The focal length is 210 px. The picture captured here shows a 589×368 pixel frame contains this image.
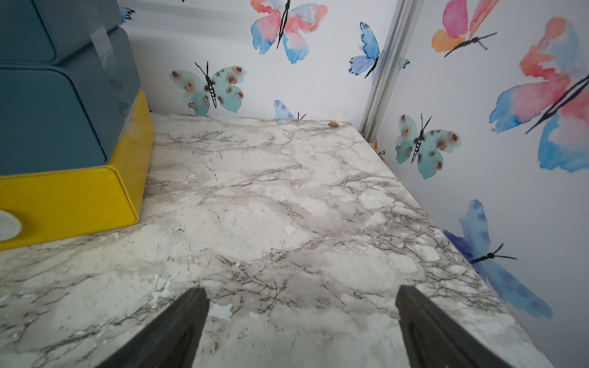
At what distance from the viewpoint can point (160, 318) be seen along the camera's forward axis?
73 millimetres

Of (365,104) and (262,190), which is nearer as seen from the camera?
(262,190)

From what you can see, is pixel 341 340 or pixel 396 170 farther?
pixel 396 170

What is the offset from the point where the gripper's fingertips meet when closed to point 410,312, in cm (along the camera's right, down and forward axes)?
(4.9, 0.2, -0.6)

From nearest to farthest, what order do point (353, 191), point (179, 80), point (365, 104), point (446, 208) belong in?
point (353, 191) → point (446, 208) → point (179, 80) → point (365, 104)

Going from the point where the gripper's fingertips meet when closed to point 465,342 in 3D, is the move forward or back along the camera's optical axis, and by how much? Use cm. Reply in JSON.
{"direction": "back", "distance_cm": 3.2}

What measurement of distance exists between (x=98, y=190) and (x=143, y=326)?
0.119 meters

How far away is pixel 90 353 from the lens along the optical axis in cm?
14.7

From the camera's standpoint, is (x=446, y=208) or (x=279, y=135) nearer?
(x=446, y=208)

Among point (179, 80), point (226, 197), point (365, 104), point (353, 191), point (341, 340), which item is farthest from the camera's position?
point (365, 104)

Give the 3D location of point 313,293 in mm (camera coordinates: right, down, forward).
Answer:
(17, 101, 201)

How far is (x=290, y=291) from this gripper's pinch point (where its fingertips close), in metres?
0.115

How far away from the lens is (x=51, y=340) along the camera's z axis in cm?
14.9

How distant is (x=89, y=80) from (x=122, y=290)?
0.166m

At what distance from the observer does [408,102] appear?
1.401 ft

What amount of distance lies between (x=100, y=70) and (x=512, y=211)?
0.477 metres

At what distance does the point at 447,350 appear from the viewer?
2.62 inches

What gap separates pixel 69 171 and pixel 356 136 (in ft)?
1.508

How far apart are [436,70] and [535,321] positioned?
1.182 feet

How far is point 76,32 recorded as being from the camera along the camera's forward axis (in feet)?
0.516

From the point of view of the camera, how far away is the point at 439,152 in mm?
361

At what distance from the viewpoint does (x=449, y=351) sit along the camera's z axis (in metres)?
0.066

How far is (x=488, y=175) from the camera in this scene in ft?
0.943

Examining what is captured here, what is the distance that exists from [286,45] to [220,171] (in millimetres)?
284

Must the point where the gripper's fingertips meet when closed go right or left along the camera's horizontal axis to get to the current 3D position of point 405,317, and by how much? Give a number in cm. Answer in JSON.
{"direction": "right", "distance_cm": 5.0}

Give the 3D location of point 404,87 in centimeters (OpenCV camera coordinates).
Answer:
(23.0, -18.8, 43.8)

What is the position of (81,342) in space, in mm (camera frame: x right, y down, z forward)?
(-157, 109, 150)
